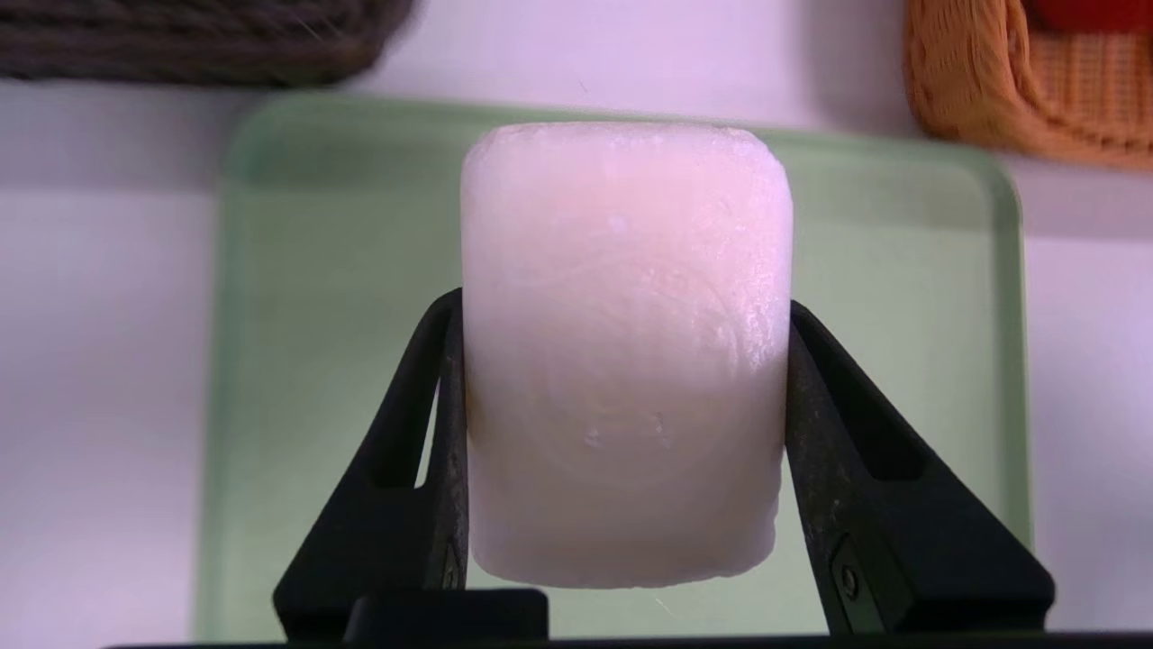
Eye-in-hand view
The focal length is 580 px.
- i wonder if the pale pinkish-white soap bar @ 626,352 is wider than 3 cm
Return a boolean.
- True
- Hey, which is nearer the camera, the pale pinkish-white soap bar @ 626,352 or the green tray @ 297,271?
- It looks like the pale pinkish-white soap bar is nearer.
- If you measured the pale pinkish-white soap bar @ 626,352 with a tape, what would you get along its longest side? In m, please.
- I'd put the pale pinkish-white soap bar @ 626,352 at 0.091 m.
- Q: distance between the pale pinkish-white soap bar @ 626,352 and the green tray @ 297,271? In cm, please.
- Roughly 20.1 cm.
